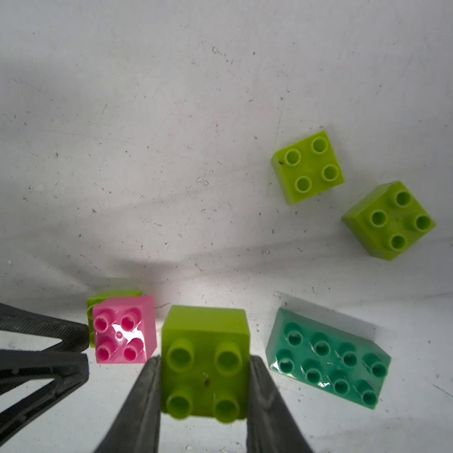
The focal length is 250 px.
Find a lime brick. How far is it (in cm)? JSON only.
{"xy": [307, 167], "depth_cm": 15.1}
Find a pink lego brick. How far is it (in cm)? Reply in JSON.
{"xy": [123, 318], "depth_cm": 14.3}
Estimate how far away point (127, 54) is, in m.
0.19
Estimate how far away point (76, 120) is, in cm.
19.1
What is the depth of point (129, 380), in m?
0.18
